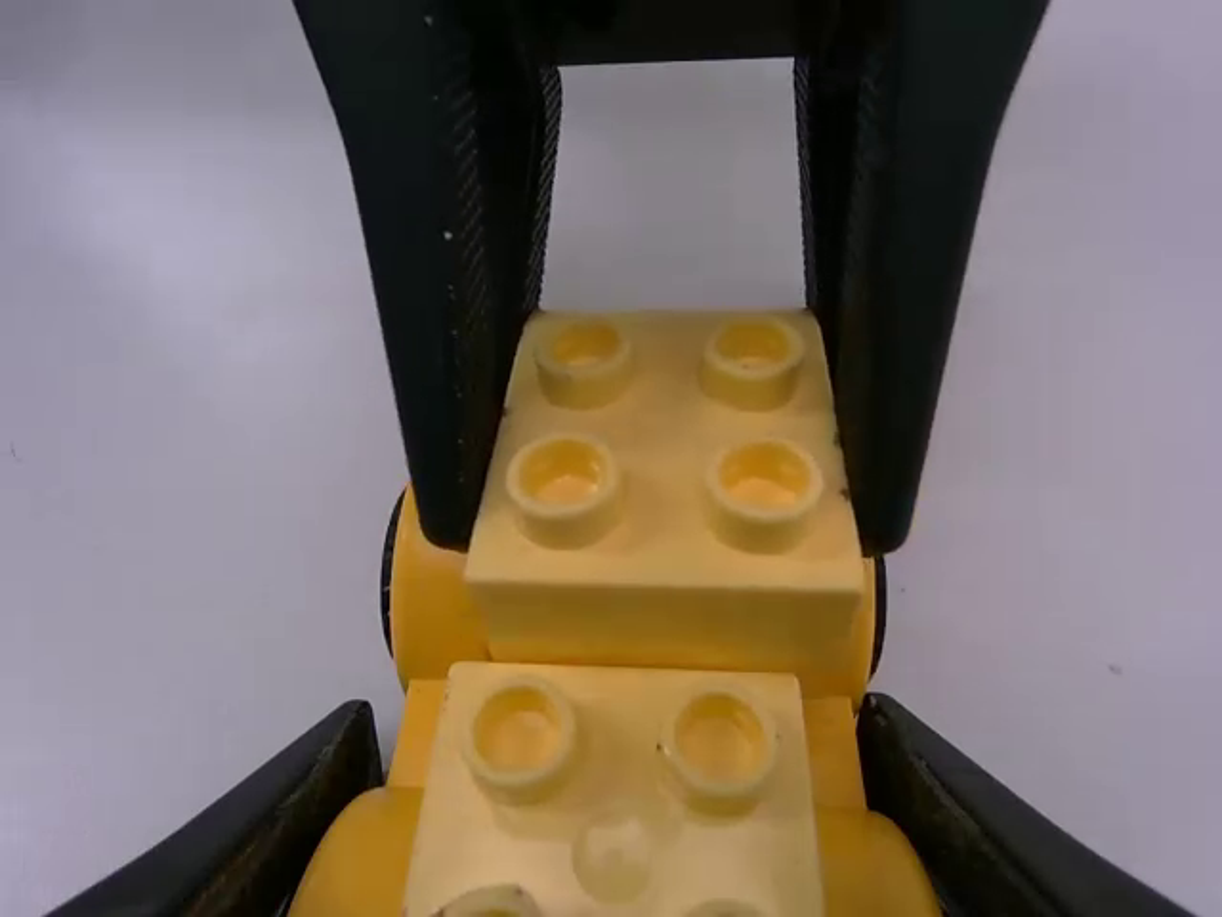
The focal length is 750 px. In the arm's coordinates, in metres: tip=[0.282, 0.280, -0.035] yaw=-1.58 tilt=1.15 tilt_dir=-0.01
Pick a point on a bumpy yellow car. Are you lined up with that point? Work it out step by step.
Bumpy yellow car: at (669, 627)
Where the gripper would land if it went straight down: (618, 741)
Gap right in the picture ≈ 0.005 m
Gap up in the picture ≈ -0.003 m
Picture right, in the arm's axes = (cos(yaw), sin(yaw)) = (cos(-1.58), sin(-1.58)) = (-0.009, -1.000)
Picture up, in the arm's axes = (-sin(yaw), cos(yaw)) = (1.000, -0.009)
Move = gap right × picture right + gap up × picture up = 0.005 × (-0.009, -1.000) + (-0.003) × (1.000, -0.009) = (-0.003, -0.005) m
Goal = tip + move = (0.282, 0.280) + (-0.003, -0.005) = (0.279, 0.275) m
Distance to move = √((-0.003)² + (-0.005)²) = 0.006 m
Lined up (within 0.02 m)? 0.006 < 0.02, so yes
